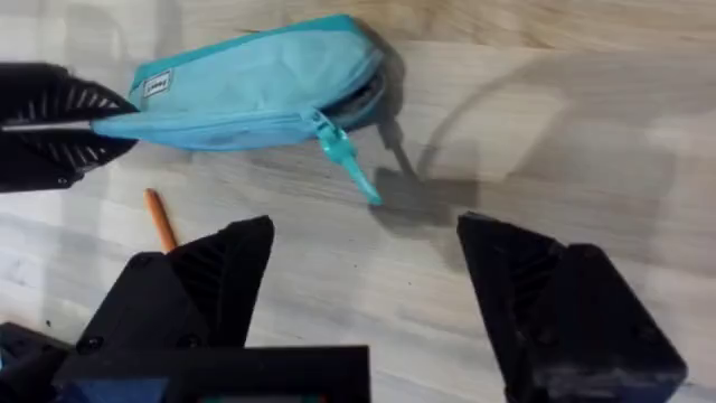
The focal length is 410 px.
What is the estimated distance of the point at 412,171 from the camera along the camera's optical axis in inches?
12.78

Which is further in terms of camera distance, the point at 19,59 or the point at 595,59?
the point at 19,59

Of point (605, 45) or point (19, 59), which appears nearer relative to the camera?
point (605, 45)

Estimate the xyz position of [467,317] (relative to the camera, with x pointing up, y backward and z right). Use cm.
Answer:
(-9.9, -33.1, 8.4)

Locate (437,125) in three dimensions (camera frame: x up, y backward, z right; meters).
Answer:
(0.053, -0.312, 0.057)

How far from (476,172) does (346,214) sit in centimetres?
11.3

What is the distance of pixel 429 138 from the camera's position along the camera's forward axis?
1.037ft

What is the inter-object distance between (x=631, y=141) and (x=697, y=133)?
36mm

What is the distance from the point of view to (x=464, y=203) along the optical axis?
31.6 centimetres

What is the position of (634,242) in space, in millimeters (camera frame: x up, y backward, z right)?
(-33, -283, 188)

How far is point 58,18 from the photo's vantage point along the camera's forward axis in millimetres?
415

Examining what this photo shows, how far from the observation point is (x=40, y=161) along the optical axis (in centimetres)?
28.2

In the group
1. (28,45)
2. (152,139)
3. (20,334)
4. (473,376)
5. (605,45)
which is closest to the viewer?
(605,45)

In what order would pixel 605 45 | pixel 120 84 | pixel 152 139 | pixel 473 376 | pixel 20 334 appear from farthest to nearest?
1. pixel 20 334
2. pixel 120 84
3. pixel 473 376
4. pixel 152 139
5. pixel 605 45

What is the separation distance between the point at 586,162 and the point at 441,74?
120mm

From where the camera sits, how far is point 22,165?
276mm

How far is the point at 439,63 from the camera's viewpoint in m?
0.304

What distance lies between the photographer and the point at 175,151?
39.8 cm

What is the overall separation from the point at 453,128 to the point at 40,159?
0.960 ft

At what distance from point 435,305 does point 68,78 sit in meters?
0.325

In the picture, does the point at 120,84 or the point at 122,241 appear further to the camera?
the point at 122,241

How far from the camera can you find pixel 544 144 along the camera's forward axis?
29.1cm

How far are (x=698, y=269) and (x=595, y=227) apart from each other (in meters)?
0.067
